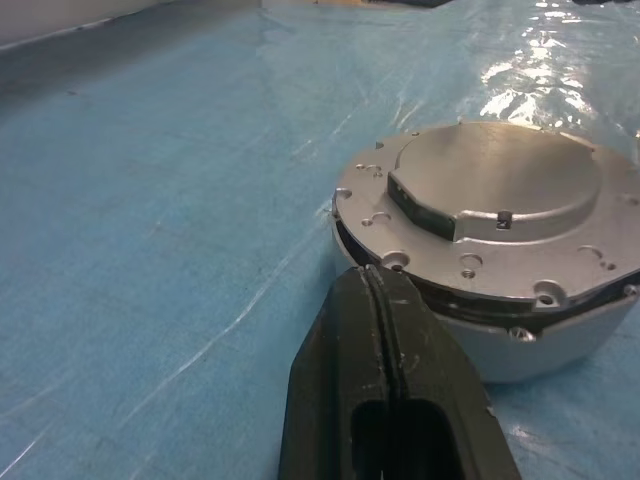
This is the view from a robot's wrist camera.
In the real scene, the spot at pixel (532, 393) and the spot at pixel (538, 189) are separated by 2.3 inches, point to point.
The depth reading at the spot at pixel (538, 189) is 4.3 inches.
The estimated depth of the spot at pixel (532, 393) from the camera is 4.5 inches.
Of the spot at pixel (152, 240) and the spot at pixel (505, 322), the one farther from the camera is the spot at pixel (152, 240).
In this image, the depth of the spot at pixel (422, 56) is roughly 13.5 inches.
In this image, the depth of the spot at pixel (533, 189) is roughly 4.4 inches.
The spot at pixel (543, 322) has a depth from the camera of 3.7 inches.
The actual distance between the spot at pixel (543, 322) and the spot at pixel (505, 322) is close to 0.4 inches.
